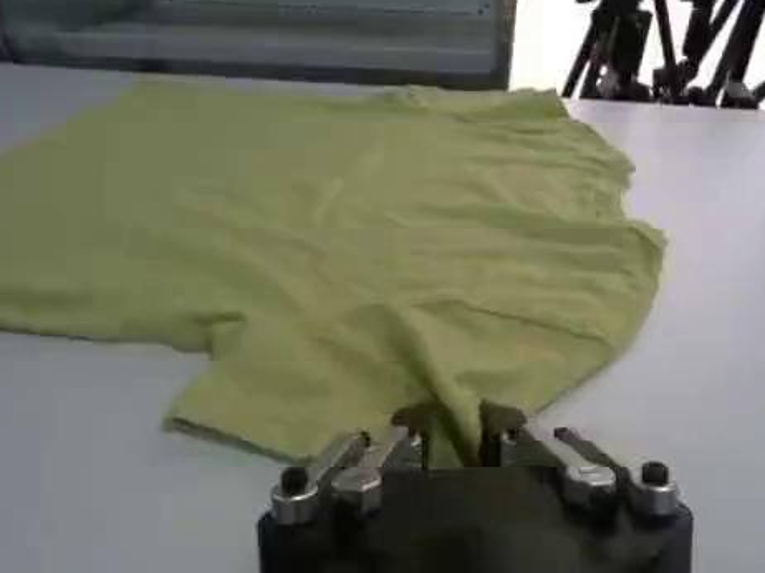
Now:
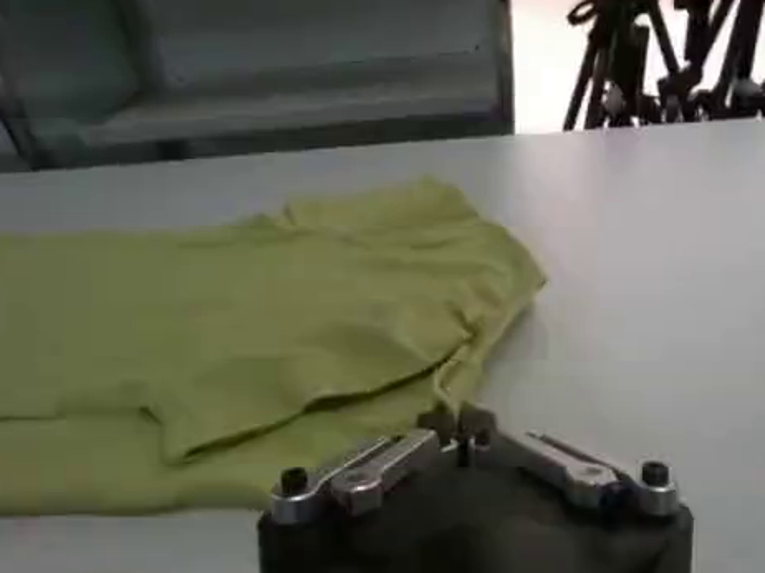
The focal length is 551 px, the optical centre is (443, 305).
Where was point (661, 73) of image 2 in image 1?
[658, 63]
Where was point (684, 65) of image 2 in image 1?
[682, 58]
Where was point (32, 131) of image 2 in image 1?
[6, 29]
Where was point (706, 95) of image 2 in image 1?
[699, 92]
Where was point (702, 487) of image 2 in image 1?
[633, 416]
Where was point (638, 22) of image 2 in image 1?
[642, 6]
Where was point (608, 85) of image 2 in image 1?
[604, 69]
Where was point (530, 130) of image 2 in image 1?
hidden
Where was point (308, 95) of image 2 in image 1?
[305, 35]
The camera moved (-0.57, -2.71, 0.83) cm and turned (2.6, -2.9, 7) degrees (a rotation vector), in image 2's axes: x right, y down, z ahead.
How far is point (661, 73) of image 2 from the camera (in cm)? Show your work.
Match in image 1: (658, 63)
Lens distortion: small
With the camera's turn undone = (658, 63) rotated by (-2.6, 2.9, -7) degrees = (656, 62)
Parallax in y = 62 − 73 = -11 px
Pixels from centre = 62 − 305 = -243 px
Depth = (focal length × move down − pixels from centre × move ahead) ÷ parallax = (551 × (-2.71) − (-243) × 0.83) ÷ (-11) = (-1493.21 − (-201.69)) ÷ (-11) = -1291.52 ÷ (-11) = 117.4 cm
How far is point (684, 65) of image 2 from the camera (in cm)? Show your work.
Match in image 1: (682, 58)
Lens distortion: small
With the camera's turn undone = (682, 58) rotated by (-2.6, 2.9, -7) degrees = (680, 54)
Parallax in y = 54 − 65 = -11 px
Pixels from centre = 54 − 305 = -251 px
Depth = (focal length × move down − pixels from centre × move ahead) ÷ parallax = (551 × (-2.71) − (-251) × 0.83) ÷ (-11) = (-1493.21 − (-208.33)) ÷ (-11) = -1284.88 ÷ (-11) = 116.8 cm
